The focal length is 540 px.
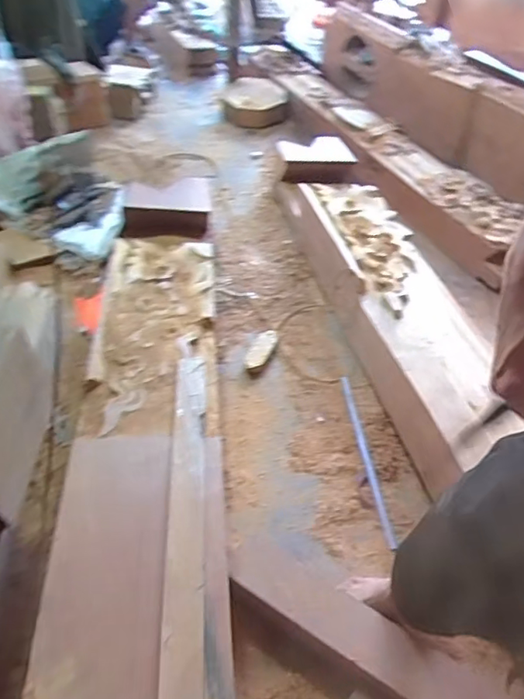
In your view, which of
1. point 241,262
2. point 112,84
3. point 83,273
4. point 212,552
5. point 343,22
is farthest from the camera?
point 343,22

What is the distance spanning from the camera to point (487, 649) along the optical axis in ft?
3.327

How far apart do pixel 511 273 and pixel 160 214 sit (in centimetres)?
146.6

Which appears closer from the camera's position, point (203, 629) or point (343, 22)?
point (203, 629)

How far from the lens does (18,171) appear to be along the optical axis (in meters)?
1.711

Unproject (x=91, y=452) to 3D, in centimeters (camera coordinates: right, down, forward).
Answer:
(-32.3, 19.7, 103.0)

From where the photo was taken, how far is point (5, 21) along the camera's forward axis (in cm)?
178.0

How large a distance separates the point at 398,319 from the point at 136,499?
32.42 inches

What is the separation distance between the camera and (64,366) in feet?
4.762

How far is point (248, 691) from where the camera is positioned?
991 mm

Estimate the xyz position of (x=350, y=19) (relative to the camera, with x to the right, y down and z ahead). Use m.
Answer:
(0.408, -1.514, 2.490)

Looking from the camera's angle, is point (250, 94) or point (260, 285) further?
point (250, 94)

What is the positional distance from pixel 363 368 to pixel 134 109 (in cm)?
160.7

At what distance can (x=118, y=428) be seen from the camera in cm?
108.8

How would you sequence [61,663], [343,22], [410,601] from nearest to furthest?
[61,663]
[410,601]
[343,22]

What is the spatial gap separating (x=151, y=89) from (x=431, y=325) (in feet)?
5.909

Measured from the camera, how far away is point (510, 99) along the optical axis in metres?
2.173

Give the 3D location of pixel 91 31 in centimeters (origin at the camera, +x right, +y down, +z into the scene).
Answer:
(-73.0, -136.5, 232.6)

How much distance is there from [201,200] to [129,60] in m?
0.899

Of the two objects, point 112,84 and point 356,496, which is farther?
point 112,84

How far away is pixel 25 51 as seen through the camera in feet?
5.929

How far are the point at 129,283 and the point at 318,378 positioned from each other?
1.913ft

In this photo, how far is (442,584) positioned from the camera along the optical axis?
1080mm
